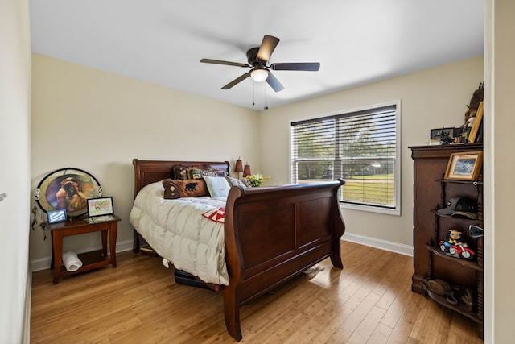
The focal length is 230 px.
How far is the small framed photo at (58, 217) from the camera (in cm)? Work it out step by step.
Edges: (47, 218), (67, 214)
Real size ≈ 22.7 cm
Size in the image = sqrt((67 - 47)^2 + (218 - 214)^2) = 20 px
Depth = focal length * real size / size in the image = 230 * 22.7 / 20 = 261.1 cm
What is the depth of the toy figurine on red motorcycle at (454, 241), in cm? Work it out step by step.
Edges: (442, 245), (467, 245)
Real size ≈ 21.0 cm
Size in the image = 467 - 442 = 25 px
Depth = focal length * real size / size in the image = 230 * 21.0 / 25 = 193.2 cm
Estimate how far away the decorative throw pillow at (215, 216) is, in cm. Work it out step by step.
Edges: (202, 215), (224, 215)
Real size ≈ 18.7 cm
Size in the image = 224 - 202 = 22 px
Depth = focal length * real size / size in the image = 230 * 18.7 / 22 = 195.5 cm
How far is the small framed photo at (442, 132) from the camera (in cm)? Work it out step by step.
Edges: (429, 136), (459, 134)
Real size ≈ 35.9 cm
Size in the image = sqrt((459 - 429)^2 + (136 - 134)^2) = 30 px
Depth = focal length * real size / size in the image = 230 * 35.9 / 30 = 275.2 cm
